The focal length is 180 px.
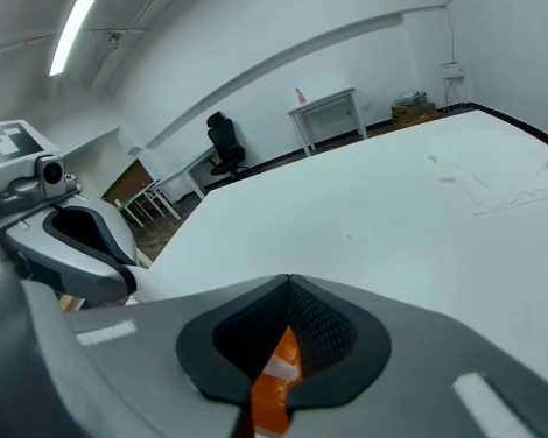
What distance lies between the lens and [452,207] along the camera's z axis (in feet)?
0.46

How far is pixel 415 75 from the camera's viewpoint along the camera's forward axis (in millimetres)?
1255

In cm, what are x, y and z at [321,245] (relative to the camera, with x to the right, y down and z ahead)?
(6.0, 3.4, 22.0)

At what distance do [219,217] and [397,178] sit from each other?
39.1cm

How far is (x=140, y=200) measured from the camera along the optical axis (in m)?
3.58

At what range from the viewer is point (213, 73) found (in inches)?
70.41

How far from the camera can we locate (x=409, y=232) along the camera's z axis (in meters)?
0.16

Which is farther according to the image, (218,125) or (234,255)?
(218,125)

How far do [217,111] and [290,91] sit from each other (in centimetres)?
111.7

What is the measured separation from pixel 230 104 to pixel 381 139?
2443 mm

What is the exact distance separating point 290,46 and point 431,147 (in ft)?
7.10

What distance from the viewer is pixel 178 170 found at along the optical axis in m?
2.13

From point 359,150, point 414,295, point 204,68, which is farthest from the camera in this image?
point 204,68

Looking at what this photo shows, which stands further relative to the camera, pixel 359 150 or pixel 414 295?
pixel 359 150

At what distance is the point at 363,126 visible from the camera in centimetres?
151.6

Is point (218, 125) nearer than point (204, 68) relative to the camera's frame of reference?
No

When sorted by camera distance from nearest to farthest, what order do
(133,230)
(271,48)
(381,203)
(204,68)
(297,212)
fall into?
(381,203)
(297,212)
(271,48)
(204,68)
(133,230)

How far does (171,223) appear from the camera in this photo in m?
2.88

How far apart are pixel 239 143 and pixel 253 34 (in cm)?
152.4

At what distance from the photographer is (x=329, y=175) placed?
0.33 m

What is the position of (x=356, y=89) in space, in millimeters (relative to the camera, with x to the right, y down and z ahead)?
(975, -1561, 1618)

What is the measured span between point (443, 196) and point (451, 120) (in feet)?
0.91

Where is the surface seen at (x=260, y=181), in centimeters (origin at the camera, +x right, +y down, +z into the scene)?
(-3.9, -10.5, 48.3)
